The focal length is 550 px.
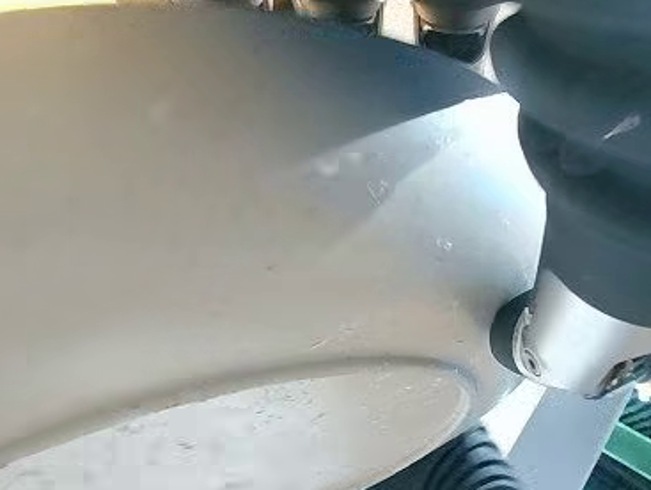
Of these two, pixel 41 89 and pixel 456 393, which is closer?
pixel 41 89

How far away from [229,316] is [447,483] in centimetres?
19.5

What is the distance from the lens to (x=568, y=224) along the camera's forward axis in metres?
0.076

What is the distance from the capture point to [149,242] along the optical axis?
8.3 centimetres

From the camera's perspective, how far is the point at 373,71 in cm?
9.2

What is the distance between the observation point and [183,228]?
0.084 meters

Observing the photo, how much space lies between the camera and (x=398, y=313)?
105 mm

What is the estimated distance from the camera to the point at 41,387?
8.1 centimetres

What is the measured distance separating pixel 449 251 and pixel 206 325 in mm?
45

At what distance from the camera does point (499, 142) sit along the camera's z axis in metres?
0.099

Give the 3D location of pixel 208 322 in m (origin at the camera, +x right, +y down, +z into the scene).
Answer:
(-0.018, 0.012, 0.088)

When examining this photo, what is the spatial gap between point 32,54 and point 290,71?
0.111ft

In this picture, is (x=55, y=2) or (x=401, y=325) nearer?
(x=55, y=2)

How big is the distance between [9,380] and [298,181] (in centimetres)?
4.9

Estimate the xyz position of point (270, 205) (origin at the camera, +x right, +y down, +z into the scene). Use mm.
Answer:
(-8, -6, 89)

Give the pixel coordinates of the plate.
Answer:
(155, 293)

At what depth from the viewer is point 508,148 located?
100 mm
